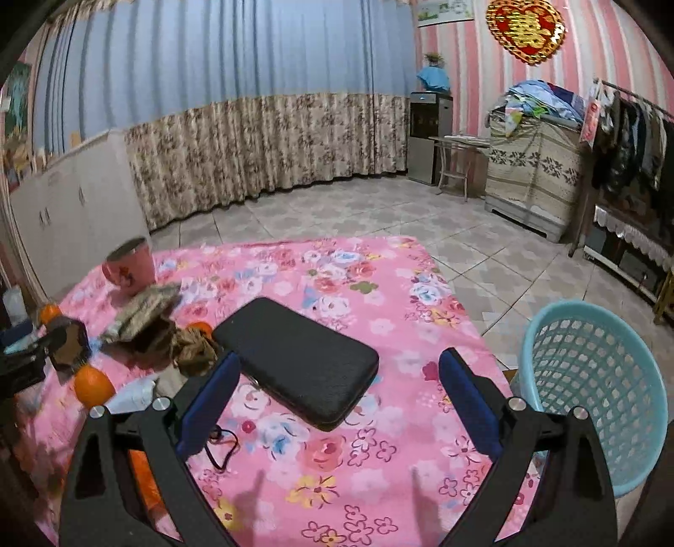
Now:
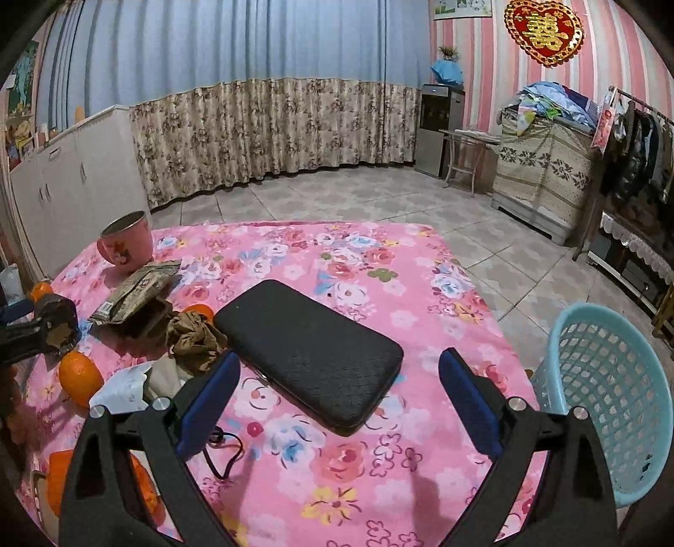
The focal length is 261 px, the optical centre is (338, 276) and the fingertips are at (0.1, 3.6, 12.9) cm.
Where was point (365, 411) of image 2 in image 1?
[343, 409]
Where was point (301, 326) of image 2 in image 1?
[288, 336]
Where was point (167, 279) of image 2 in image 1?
[169, 300]
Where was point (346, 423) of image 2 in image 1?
[328, 419]
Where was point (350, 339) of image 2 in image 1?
[331, 347]
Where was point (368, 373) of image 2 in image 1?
[347, 376]
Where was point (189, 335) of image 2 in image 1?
[190, 347]
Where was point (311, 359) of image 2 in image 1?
[296, 365]
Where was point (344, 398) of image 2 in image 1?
[326, 398]
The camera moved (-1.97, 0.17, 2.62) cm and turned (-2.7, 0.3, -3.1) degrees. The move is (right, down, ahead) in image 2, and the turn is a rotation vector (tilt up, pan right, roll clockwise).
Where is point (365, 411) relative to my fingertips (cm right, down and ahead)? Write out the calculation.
Same point in image 1: (343, 409)
Lens distortion: too large to triangulate
Depth ≈ 15.2 cm
Right of the camera ≈ 1.7 cm
Down from the camera ≈ 8.8 cm
Offset = (right, down, depth) - fingertips = (1.7, 8.8, 15.2) - (0.1, 3.6, 12.9) = (1.6, 5.2, 2.3) cm
Between the fingers? no
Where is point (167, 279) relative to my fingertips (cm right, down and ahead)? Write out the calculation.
Same point in image 1: (169, 300)
Lens distortion: too large to triangulate
Depth ≈ 25.1 cm
Right of the camera ≈ -19.5 cm
Down from the camera ≈ 0.4 cm
Offset = (right, down, depth) - fingertips = (-19.5, 0.4, 25.1) - (0.1, 3.6, 12.9) = (-19.6, -3.2, 12.2) cm
Between the fingers? no
